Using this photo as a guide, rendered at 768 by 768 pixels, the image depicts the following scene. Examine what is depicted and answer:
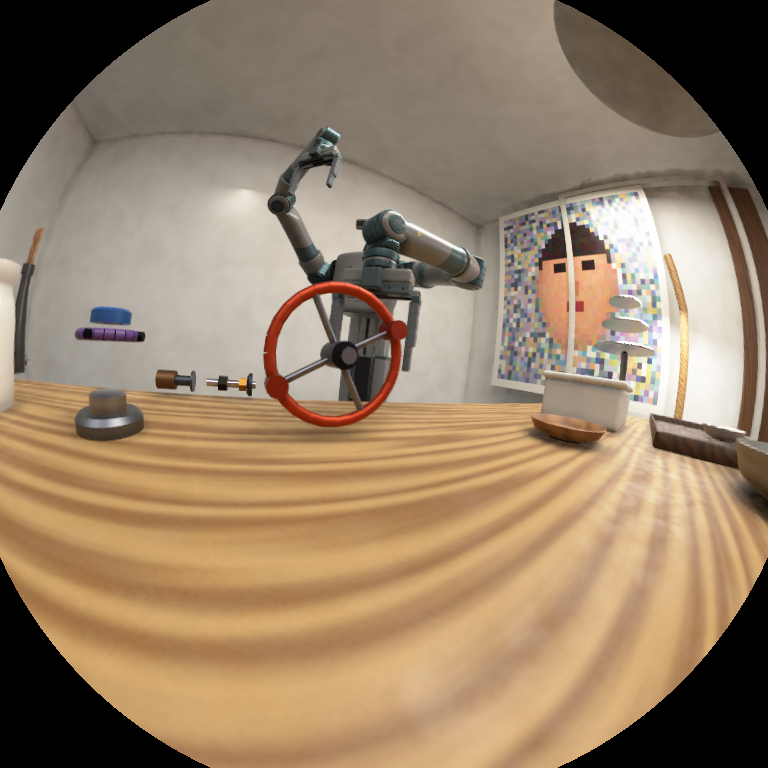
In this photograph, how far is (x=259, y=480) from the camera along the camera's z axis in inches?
7.23

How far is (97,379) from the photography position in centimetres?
144.0

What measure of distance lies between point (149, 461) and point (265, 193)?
3.182m

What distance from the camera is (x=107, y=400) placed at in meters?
0.161

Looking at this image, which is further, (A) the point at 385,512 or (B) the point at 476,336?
(B) the point at 476,336

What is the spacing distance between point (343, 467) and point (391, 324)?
7.89 inches

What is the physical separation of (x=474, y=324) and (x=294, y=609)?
4253 millimetres

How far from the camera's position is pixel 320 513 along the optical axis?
0.157m

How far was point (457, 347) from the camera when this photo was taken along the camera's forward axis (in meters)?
3.823

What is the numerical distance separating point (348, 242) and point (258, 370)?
1.821m

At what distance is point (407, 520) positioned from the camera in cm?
16.1

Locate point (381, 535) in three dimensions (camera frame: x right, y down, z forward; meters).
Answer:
(-0.002, 0.096, 0.141)

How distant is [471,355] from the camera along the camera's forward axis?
394.3 cm

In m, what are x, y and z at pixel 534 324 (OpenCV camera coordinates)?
(1.920, -0.759, 2.789)

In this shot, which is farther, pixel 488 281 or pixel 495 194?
pixel 488 281

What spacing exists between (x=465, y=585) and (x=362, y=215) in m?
3.486

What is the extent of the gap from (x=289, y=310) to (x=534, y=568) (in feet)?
1.092

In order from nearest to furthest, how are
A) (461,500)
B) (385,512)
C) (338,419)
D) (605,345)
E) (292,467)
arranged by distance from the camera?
(385,512), (461,500), (292,467), (338,419), (605,345)

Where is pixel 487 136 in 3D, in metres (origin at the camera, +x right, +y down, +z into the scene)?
(1.143, -2.733, 1.674)

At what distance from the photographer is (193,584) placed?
0.067 metres

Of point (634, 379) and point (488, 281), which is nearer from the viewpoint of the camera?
point (634, 379)

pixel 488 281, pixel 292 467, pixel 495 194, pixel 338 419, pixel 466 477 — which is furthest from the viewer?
pixel 488 281

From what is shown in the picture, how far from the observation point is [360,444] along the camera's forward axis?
0.318 meters
